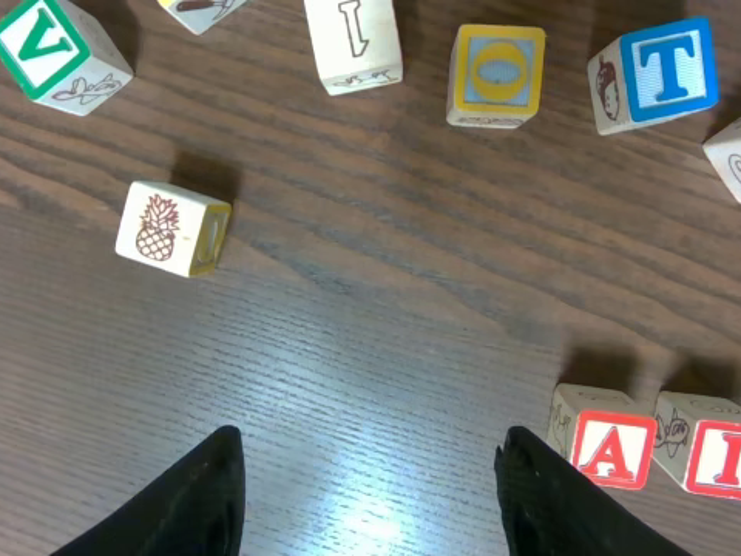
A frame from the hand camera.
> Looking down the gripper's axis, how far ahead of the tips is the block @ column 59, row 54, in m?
Roughly 0.128 m
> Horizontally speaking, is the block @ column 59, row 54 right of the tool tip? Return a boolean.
False
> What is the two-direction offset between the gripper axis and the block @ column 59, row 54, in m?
0.112 m left, 0.066 m up
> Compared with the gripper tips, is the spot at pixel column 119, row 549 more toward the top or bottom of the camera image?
Bottom
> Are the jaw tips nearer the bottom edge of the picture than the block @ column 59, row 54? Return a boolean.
True
